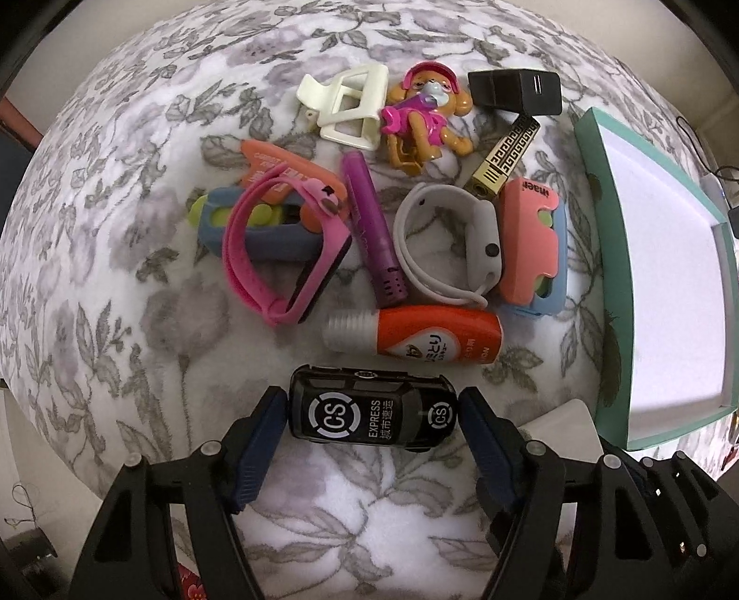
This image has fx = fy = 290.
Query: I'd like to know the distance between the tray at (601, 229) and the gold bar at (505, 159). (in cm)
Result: Just about 8.1 cm.
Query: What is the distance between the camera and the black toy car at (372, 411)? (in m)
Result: Looks like 0.098 m.
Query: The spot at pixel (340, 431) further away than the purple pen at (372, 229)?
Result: no
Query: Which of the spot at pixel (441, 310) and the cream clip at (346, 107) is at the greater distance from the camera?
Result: The cream clip at (346, 107).
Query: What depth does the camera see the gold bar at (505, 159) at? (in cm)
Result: It's about 12.6 cm away.
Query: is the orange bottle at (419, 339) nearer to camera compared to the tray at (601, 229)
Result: yes
